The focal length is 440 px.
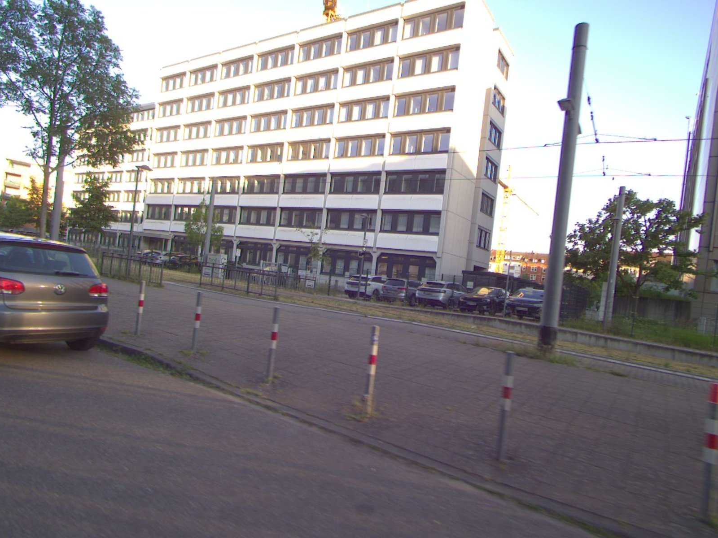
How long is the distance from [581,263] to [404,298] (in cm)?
1015

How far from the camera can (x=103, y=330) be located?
19.7 feet

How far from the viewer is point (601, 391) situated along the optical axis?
254 inches

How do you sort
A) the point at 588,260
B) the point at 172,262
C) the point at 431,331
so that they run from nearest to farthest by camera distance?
1. the point at 431,331
2. the point at 588,260
3. the point at 172,262

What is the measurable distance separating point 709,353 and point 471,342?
1044 centimetres

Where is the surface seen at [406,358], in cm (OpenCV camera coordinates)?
(80, 145, 737)

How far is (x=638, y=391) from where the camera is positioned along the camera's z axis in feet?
21.8

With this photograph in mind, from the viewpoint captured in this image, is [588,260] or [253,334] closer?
[253,334]

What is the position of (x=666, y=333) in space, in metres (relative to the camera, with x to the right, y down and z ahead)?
(12.87, 2.59, 18.08)

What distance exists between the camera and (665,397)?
21.1 feet

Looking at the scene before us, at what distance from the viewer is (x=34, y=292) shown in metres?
5.30

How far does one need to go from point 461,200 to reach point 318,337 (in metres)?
29.9

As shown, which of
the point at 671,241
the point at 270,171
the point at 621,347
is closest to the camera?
the point at 621,347

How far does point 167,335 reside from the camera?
7.51 meters

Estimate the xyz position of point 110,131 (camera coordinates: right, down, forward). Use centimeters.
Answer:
(-606, -322, 1108)

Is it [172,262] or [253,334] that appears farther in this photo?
[172,262]

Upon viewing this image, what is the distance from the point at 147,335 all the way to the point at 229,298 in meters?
7.75

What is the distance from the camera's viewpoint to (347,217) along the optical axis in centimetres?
4034

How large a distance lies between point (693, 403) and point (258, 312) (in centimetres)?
919

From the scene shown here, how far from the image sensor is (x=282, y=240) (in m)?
44.2

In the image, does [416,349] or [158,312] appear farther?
[158,312]

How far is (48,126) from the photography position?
10.2 m

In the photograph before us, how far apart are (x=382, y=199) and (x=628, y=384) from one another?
3161cm
